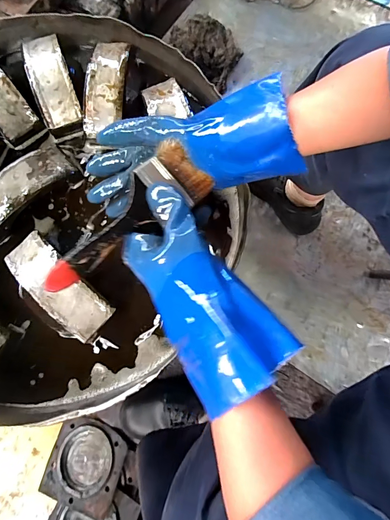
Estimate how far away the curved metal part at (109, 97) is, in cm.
50.3
